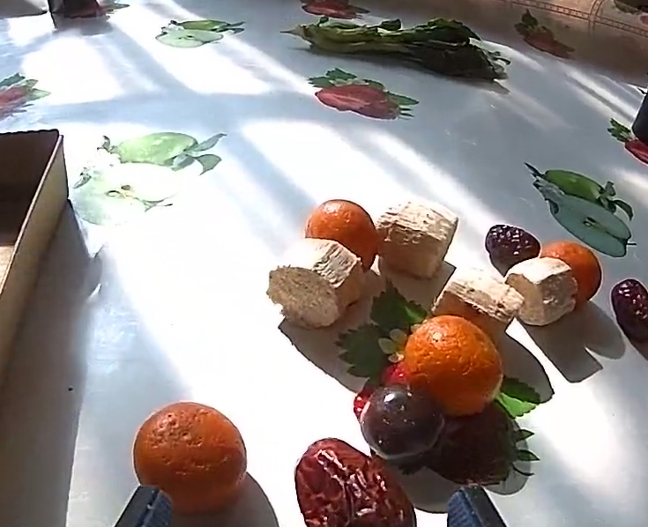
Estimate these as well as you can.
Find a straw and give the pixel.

I'd need a view that shows the straw, and this one doesn't.

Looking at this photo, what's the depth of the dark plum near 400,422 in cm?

16.2 cm

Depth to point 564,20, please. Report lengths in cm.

61.6 cm

